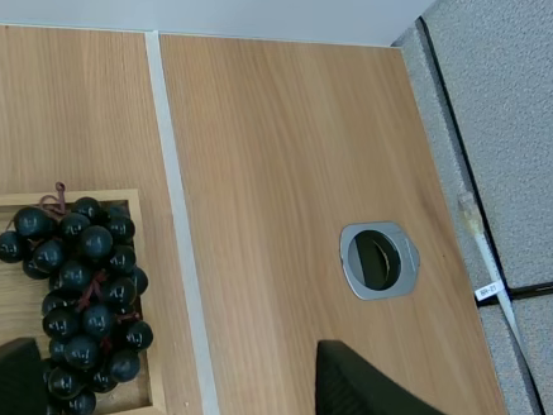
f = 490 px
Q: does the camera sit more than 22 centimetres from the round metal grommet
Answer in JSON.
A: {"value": true}
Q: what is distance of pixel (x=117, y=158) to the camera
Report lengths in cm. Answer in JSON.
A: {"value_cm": 38}
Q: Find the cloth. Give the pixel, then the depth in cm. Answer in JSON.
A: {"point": null, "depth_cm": null}
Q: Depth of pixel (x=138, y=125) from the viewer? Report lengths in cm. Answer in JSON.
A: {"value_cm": 39}
